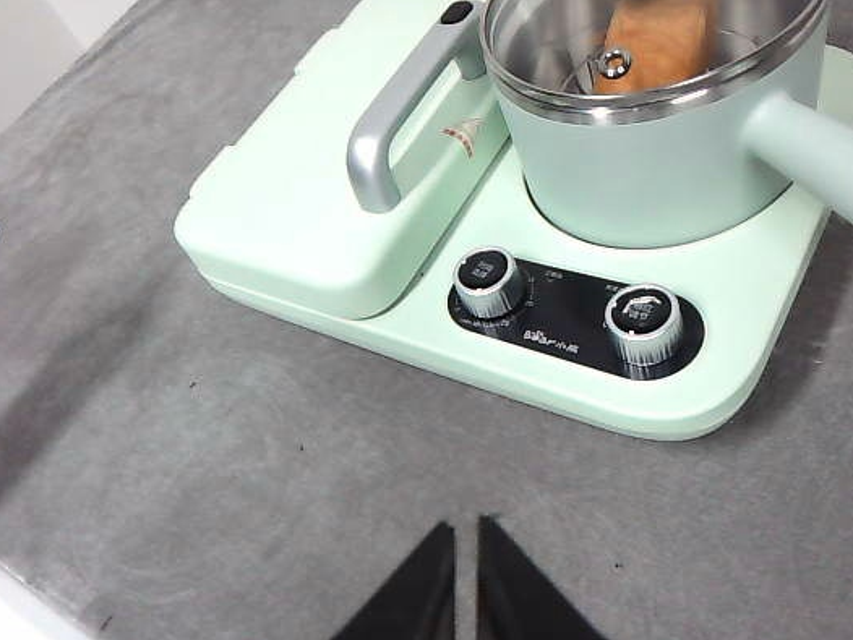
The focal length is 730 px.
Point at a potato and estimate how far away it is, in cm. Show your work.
Position in the image: (662, 34)
Edges: (605, 38), (714, 38)
Span in pixels = 714 - 605 = 109 px
Actual span ≈ 4.9 cm
Distance from the camera = focal length × actual span / span in pixels = 730 × 4.9 / 109 = 32.8 cm
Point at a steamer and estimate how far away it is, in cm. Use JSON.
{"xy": [662, 161], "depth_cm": 32.0}
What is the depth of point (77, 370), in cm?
54.4
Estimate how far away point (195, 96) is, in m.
0.711
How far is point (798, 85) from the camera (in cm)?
31.1
